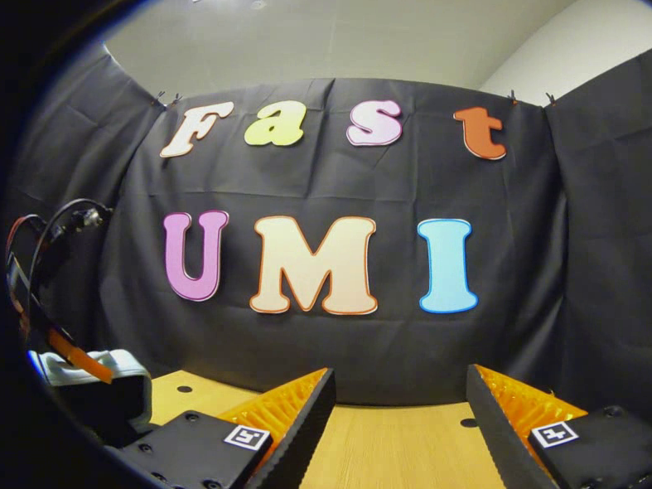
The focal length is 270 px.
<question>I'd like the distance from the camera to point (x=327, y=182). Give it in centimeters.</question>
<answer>80.6 centimeters.</answer>
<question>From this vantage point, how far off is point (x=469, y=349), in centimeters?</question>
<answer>62.7 centimeters.</answer>
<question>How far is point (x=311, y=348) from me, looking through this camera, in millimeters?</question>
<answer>691 millimeters.</answer>
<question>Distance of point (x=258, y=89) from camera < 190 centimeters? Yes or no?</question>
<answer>Yes.</answer>
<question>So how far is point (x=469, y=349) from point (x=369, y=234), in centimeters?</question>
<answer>48.1 centimeters.</answer>
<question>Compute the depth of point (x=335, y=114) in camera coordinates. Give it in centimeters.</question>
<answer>87.7 centimeters.</answer>
